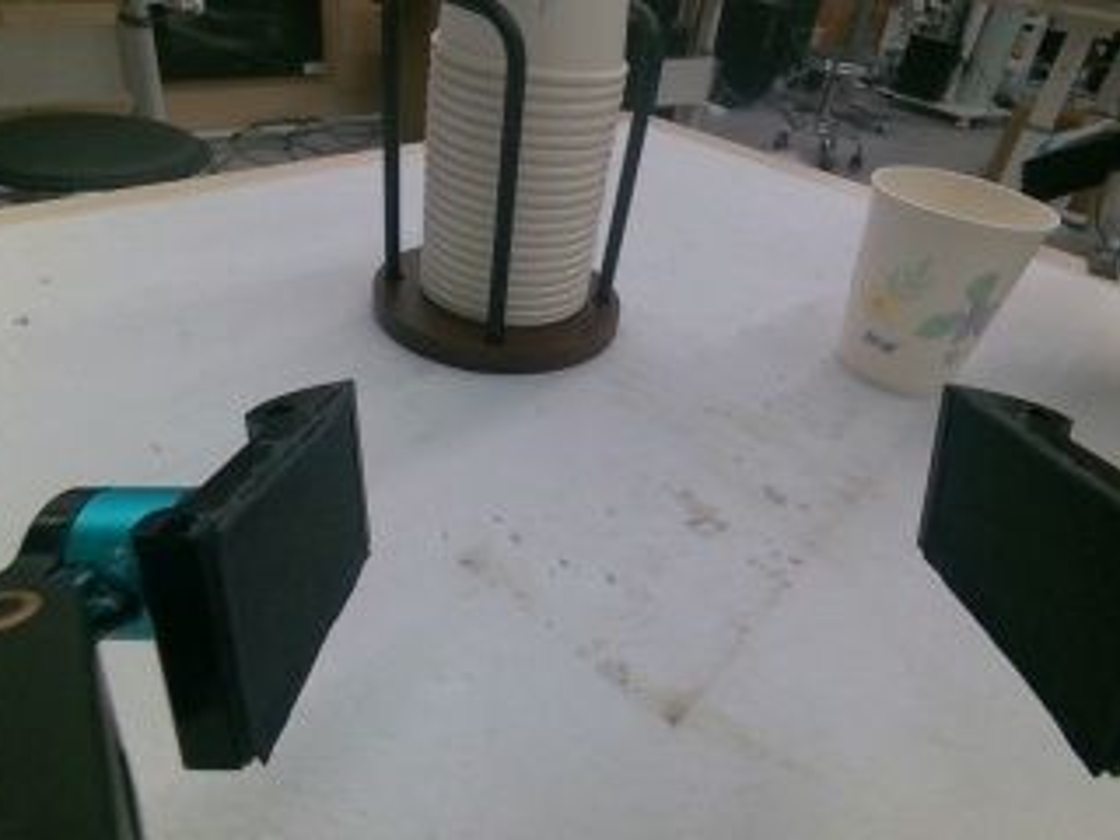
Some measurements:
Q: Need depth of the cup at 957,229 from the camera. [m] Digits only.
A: 0.280
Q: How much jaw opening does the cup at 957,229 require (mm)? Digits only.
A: 58
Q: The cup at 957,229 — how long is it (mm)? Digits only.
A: 97
